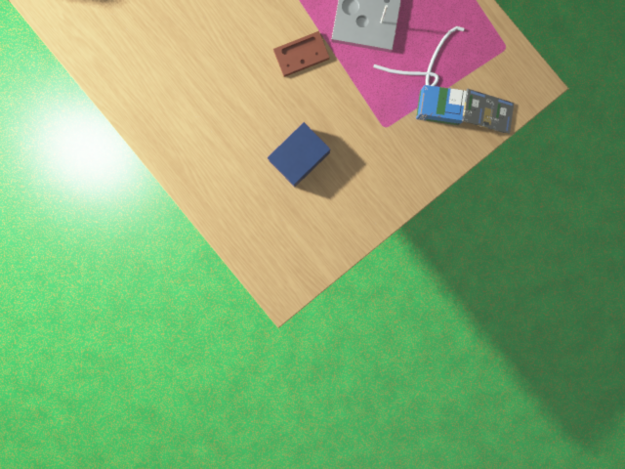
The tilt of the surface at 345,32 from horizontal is 0°.
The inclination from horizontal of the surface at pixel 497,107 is 20°.
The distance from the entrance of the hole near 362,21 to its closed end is 10 mm.
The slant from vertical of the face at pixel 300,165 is 90°.
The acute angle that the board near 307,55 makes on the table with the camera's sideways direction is 21°.
